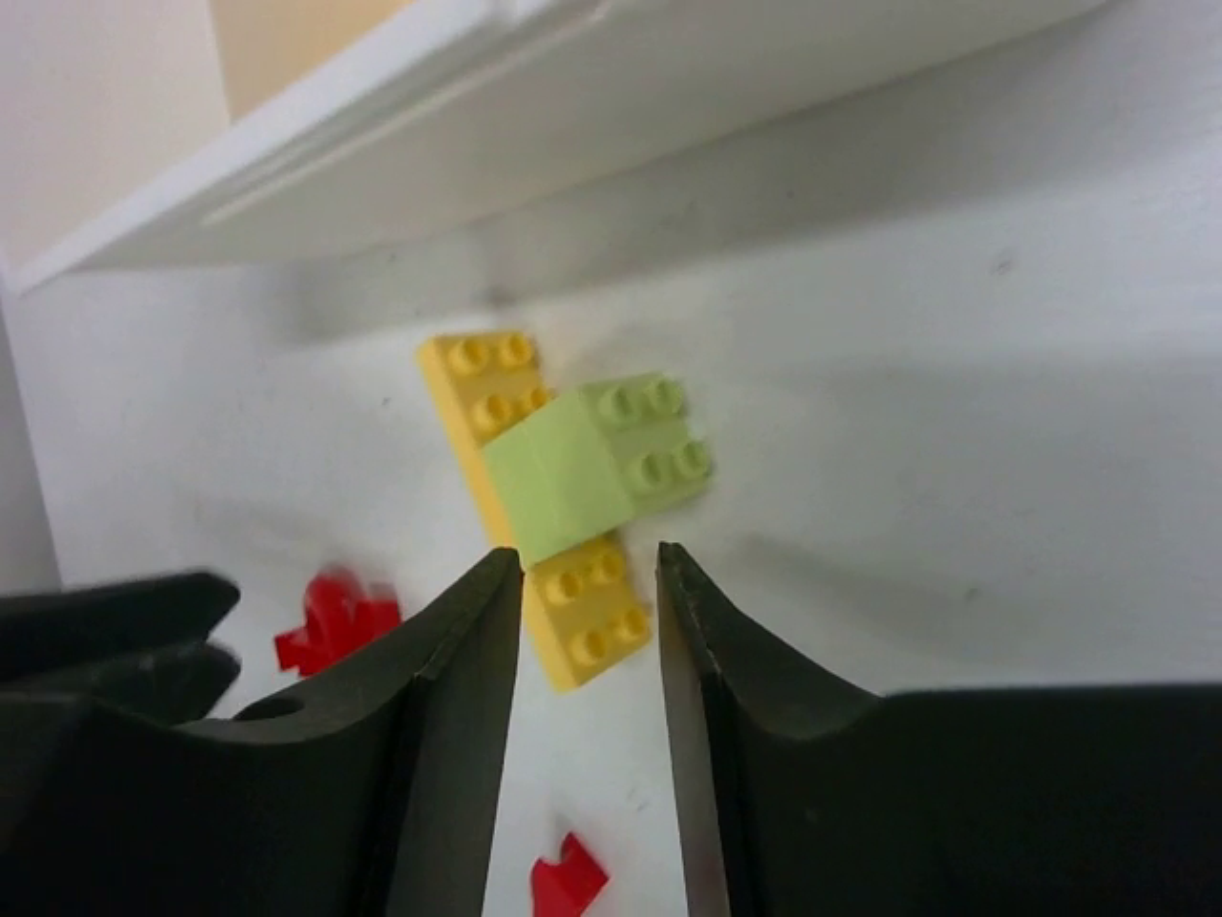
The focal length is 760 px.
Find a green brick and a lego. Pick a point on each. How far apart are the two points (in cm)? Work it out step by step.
Green brick: pixel (604, 457), depth ≈ 16.2 cm
Lego: pixel (566, 887), depth ≈ 23.1 cm
Gap in the image plane ≈ 13.2 cm
Depth gap = 23.1 − 16.2 = 6.9 cm
Total distance = √(gap in the image plane² + depth gap²) = √(13.2² + 6.9²) = 14.9 cm
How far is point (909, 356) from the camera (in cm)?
14.7
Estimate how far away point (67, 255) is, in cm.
16.4
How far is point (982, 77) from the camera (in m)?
0.130
